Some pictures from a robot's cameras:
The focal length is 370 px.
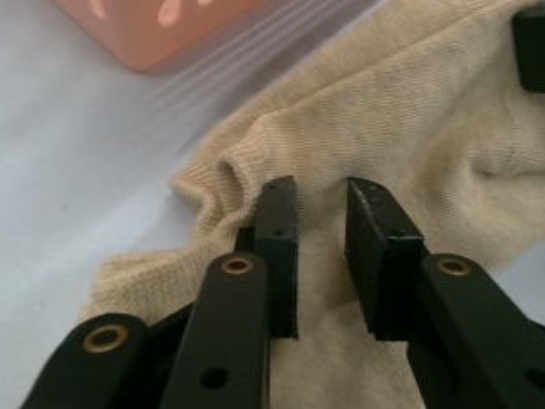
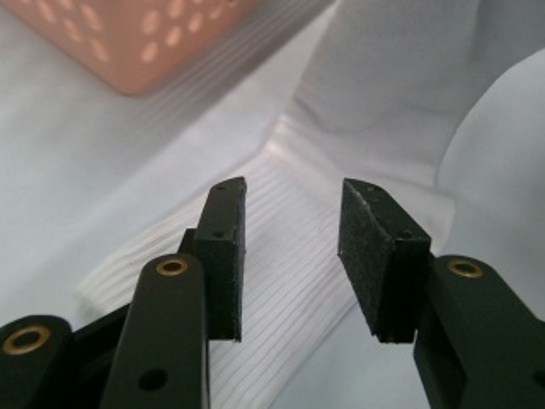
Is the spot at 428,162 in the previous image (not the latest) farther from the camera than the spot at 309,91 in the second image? no
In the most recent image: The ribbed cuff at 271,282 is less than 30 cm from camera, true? yes
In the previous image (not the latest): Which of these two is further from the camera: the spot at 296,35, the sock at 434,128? the spot at 296,35
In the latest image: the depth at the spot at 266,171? roughly 17.0 cm
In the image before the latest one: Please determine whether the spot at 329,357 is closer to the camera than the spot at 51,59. yes
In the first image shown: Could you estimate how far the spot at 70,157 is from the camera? roughly 10.7 cm
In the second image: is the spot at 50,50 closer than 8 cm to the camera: no
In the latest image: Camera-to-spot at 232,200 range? roughly 9.5 cm
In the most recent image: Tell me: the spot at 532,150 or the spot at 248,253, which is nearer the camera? the spot at 248,253
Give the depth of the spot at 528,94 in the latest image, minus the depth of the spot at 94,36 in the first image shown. 13.8 cm
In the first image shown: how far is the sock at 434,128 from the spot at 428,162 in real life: roughly 1.1 cm
